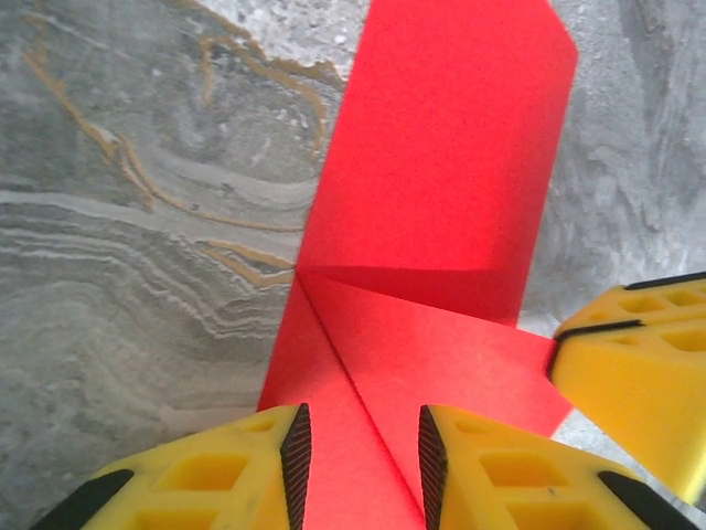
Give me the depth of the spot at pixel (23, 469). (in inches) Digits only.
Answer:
2.6
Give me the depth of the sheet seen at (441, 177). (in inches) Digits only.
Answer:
4.8
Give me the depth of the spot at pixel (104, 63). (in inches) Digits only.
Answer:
2.6
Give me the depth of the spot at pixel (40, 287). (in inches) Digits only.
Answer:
2.5
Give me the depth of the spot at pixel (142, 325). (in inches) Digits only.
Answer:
2.9
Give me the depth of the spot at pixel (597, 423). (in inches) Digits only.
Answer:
4.3
